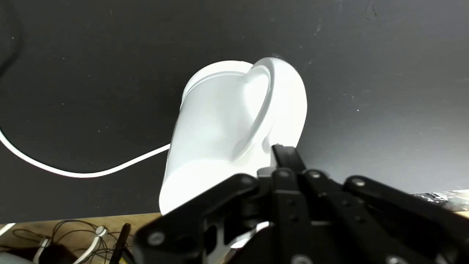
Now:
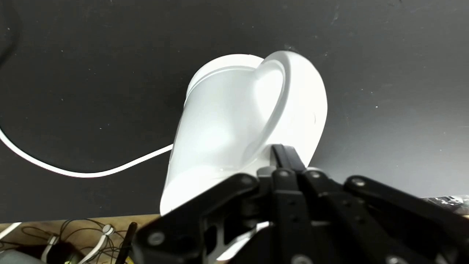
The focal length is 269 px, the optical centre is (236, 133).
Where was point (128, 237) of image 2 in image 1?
[122, 238]
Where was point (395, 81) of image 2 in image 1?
[373, 86]
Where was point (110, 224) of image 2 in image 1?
[103, 226]
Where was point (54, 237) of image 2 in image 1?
[46, 240]
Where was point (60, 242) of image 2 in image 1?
[52, 245]
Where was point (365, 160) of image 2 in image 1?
[348, 159]
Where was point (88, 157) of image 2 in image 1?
[86, 158]
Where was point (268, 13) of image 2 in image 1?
[256, 24]
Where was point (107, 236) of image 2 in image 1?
[100, 237]
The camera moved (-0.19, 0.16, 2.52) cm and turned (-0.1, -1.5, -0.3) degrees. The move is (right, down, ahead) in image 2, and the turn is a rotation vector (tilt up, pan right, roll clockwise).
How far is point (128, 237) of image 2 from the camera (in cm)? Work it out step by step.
Match in image 1: (122, 238)
Lens distortion: small
With the camera's turn undone = (122, 238) rotated by (0.1, 1.5, 0.3) degrees = (130, 236)
Parallax in x = 130 - 128 = 2 px, too small to triangulate
Estimated depth ~ 184.1 cm
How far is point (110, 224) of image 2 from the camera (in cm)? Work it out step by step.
Match in image 1: (103, 226)
Lens distortion: small
With the camera's turn undone = (103, 226) rotated by (0.1, 1.5, 0.3) degrees = (111, 224)
Parallax in x = 111 - 110 = 1 px, too small to triangulate
Estimated depth ~ 193.7 cm
